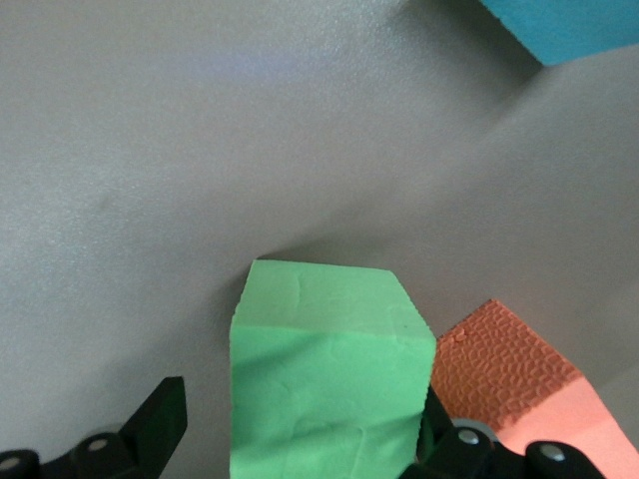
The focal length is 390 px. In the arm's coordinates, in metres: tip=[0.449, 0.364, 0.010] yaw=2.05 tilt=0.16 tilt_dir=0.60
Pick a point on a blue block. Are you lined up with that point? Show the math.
Blue block: at (560, 30)
Spot straight below the gripper: (296, 381)
Error right in the picture ≈ 0.090 m
Error up in the picture ≈ 0.134 m
Picture right, in the arm's axes = (cos(yaw), sin(yaw)) = (cos(2.05), sin(2.05)) = (-0.461, 0.887)
Picture up, in the arm's axes = (-sin(yaw), cos(yaw)) = (-0.887, -0.461)
Move = error right * picture right + error up * picture up = 0.090 * (-0.461, 0.887) + 0.134 * (-0.887, -0.461) = (-0.160, 0.018) m
Goal = tip + move = (0.449, 0.364) + (-0.160, 0.018) = (0.289, 0.382) m
Distance to move = sqrt((-0.160)^2 + 0.018^2) = 0.161 m
Lined up (within 0.02 m)? 0.161 >= 0.02, so no
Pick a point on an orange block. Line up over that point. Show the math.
Orange block: at (500, 376)
Spot straight below the gripper: (296, 381)
Error right in the picture ≈ 0.075 m
Error up in the picture ≈ 0.015 m
Picture right, in the arm's axes = (cos(yaw), sin(yaw)) = (cos(2.05), sin(2.05)) = (-0.461, 0.887)
Picture up, in the arm's axes = (-sin(yaw), cos(yaw)) = (-0.887, -0.461)
Move = error right * picture right + error up * picture up = 0.075 * (-0.461, 0.887) + 0.015 * (-0.887, -0.461) = (-0.048, 0.060) m
Goal = tip + move = (0.449, 0.364) + (-0.048, 0.060) = (0.401, 0.424) m
Distance to move = sqrt((-0.048)^2 + 0.060^2) = 0.077 m
Already lined up (within 0.02 m)? 0.077 >= 0.02, so no
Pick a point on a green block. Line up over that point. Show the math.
Green block: at (333, 344)
Spot straight below the gripper: (296, 381)
Error right in the picture ≈ 0.012 m
Error up in the picture ≈ 0.045 m
Picture right, in the arm's axes = (cos(yaw), sin(yaw)) = (cos(2.05), sin(2.05)) = (-0.461, 0.887)
Picture up, in the arm's axes = (-sin(yaw), cos(yaw)) = (-0.887, -0.461)
Move = error right * picture right + error up * picture up = 0.012 * (-0.461, 0.887) + 0.045 * (-0.887, -0.461) = (-0.045, -0.010) m
Goal = tip + move = (0.449, 0.364) + (-0.045, -0.010) = (0.404, 0.354) m
Distance to move = sqrt((-0.045)^2 + (-0.010)^2) = 0.046 m
Already lined up (within 0.02 m)? 0.046 >= 0.02, so no
